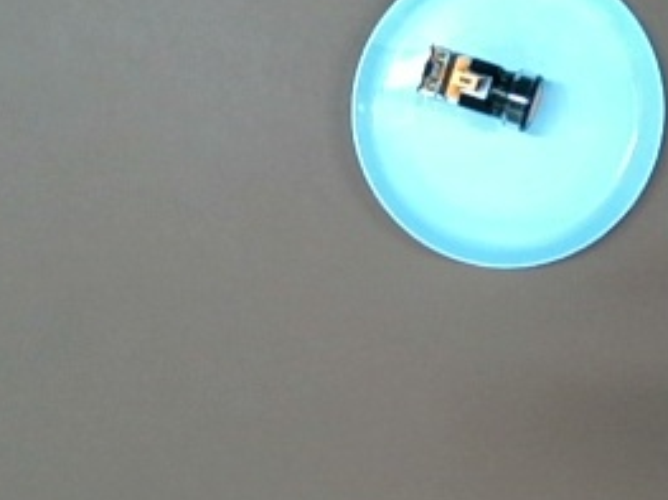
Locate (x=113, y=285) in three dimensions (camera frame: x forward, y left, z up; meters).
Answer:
(0.649, 0.137, -0.023)

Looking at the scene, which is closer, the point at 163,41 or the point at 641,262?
the point at 641,262

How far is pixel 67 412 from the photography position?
2.175 feet

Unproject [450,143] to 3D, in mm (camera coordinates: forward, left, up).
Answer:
(596, -72, 65)

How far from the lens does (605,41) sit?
0.57 metres

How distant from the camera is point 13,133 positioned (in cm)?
64.9

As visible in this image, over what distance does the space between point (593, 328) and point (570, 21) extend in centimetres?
18.8

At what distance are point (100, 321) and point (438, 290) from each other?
0.711 feet

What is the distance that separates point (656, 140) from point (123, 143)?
328mm

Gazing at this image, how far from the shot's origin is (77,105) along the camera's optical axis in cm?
64.0

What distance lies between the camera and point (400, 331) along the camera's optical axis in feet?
2.03

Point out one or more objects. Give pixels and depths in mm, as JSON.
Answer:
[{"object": "orange switch", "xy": [483, 90], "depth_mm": 554}, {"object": "light blue plate", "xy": [544, 201], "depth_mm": 590}]

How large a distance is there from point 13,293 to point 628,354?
0.39 metres

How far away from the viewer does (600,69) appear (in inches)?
22.56

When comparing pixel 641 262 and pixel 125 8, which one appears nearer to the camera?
pixel 641 262

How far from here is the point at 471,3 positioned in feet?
1.92

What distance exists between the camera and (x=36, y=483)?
0.67 m
